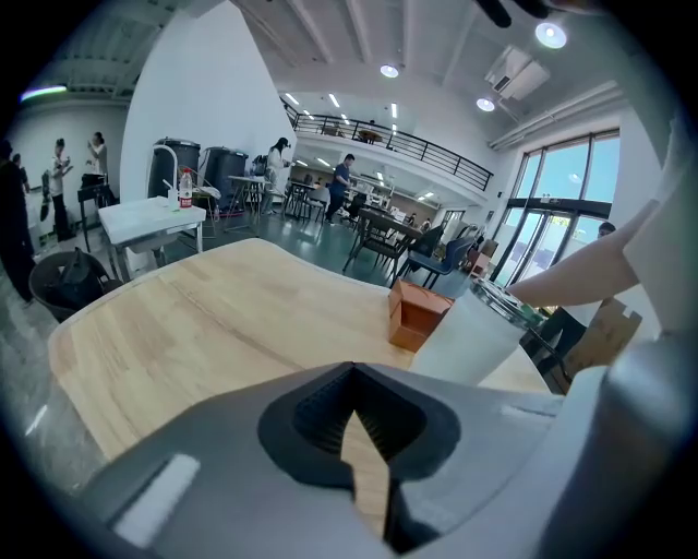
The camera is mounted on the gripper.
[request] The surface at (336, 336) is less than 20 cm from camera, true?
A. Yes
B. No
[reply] B.
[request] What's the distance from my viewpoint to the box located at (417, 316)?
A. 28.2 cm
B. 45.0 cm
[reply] B.
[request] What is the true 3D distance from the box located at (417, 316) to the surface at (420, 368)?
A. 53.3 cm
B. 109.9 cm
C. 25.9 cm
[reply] C.
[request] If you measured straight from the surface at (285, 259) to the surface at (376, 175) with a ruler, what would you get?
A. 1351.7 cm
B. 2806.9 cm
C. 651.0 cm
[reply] C.
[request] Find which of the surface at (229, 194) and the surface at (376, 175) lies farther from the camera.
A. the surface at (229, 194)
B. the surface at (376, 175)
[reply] B.
